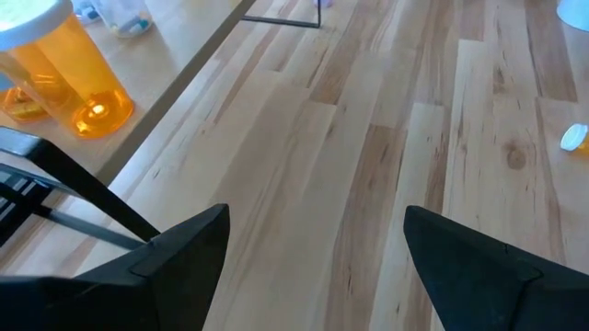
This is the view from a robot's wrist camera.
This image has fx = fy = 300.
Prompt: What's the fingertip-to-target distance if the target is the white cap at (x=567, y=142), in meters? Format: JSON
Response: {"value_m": 0.339}

